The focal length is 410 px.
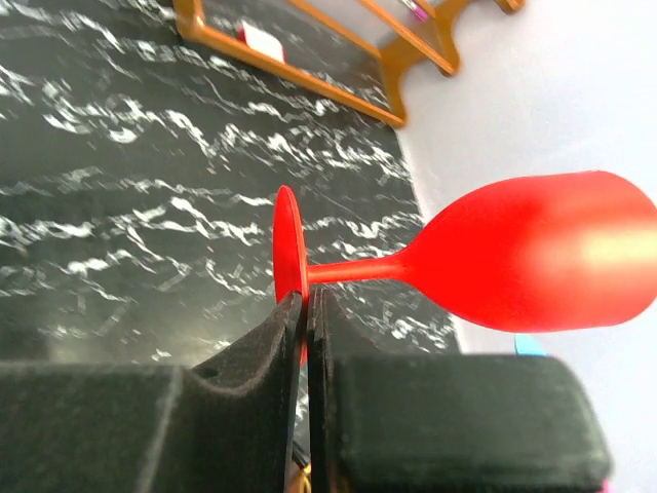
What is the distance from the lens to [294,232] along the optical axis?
0.15 meters

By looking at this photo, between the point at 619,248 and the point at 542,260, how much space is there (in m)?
0.04

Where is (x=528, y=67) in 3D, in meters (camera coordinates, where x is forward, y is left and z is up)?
(0.697, -0.346, 0.319)

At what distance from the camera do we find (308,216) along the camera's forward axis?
576 mm

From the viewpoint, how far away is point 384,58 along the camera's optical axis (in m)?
0.86

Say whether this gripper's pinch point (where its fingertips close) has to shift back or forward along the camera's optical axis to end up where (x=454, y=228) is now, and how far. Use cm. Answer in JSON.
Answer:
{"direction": "forward", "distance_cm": 3.4}

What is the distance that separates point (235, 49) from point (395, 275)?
0.48m

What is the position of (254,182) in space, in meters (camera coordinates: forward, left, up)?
(0.521, 0.097, 0.088)

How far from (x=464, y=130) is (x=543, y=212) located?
660 mm

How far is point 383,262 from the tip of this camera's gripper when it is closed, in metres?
0.05

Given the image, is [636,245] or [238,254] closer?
[636,245]

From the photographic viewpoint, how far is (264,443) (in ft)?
0.23

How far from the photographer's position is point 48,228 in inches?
13.42

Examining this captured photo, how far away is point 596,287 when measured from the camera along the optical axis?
173 mm

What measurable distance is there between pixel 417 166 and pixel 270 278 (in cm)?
47.5

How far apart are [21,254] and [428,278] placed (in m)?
0.33

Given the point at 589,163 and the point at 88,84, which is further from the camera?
the point at 589,163

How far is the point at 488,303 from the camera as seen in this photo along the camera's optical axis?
17.8 cm

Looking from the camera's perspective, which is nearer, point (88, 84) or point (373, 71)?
point (88, 84)

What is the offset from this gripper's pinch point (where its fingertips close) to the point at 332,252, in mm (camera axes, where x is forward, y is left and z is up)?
(442, -12, 14)

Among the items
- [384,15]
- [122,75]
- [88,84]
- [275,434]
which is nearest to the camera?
[275,434]

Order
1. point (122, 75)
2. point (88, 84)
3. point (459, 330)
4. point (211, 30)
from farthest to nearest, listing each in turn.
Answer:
1. point (459, 330)
2. point (211, 30)
3. point (122, 75)
4. point (88, 84)

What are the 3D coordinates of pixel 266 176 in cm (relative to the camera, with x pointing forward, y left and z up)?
(54.0, 8.4, 9.9)

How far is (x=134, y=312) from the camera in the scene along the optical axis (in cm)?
37.1

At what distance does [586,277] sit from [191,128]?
0.44 meters

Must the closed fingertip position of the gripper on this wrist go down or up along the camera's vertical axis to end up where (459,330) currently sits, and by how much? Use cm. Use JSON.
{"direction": "down", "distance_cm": 14.0}

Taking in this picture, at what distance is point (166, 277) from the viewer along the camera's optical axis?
402 mm
